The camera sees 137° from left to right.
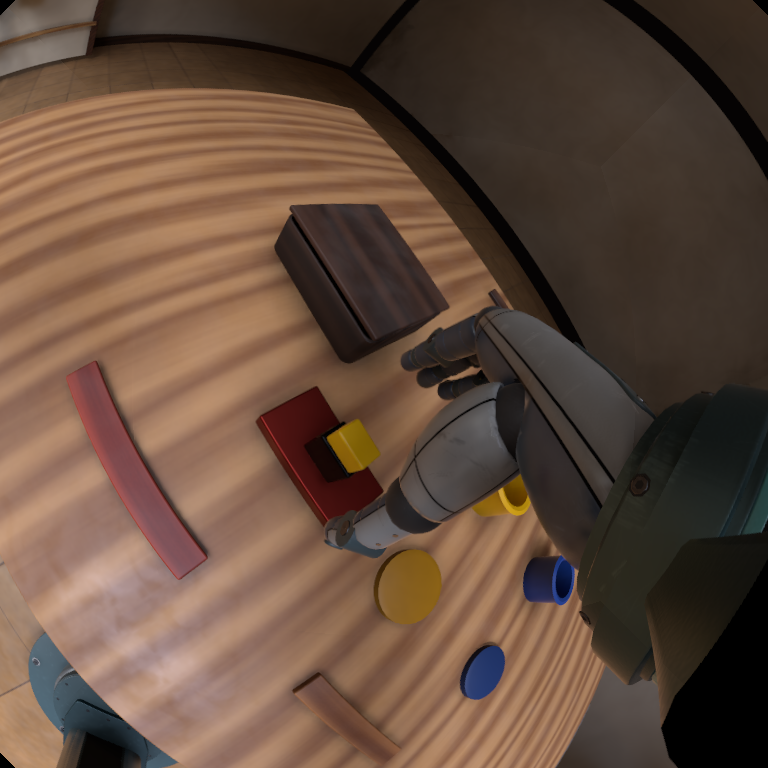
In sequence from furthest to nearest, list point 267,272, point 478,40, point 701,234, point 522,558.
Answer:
point 478,40, point 701,234, point 522,558, point 267,272

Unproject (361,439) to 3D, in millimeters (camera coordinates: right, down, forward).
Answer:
(-15, 37, 209)

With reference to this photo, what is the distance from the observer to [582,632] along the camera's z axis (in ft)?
1.31

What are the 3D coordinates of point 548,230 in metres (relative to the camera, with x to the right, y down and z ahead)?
(1.917, -1.789, 3.106)

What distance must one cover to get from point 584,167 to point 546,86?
111.9 cm

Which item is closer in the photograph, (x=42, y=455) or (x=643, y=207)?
(x=42, y=455)

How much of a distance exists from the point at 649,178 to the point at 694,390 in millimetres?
2451

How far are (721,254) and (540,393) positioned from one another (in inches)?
162.76

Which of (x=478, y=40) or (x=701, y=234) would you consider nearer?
(x=701, y=234)

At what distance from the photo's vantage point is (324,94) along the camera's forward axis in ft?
7.33

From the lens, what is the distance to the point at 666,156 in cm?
177.9

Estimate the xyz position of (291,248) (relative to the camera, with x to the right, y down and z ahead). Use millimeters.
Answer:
(-92, -135, 292)

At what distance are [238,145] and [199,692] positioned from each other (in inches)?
24.27

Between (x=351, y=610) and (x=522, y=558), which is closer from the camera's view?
(x=351, y=610)

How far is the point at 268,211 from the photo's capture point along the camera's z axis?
1.085ft

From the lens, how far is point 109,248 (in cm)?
20.4

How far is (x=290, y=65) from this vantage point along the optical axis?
7.278 ft

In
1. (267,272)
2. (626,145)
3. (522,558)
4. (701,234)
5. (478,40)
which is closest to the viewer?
(267,272)

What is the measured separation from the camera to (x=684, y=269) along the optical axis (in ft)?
7.21

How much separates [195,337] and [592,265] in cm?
392.0

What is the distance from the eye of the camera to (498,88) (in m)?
2.54

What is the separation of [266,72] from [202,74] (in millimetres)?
770

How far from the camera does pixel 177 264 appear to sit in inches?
9.62
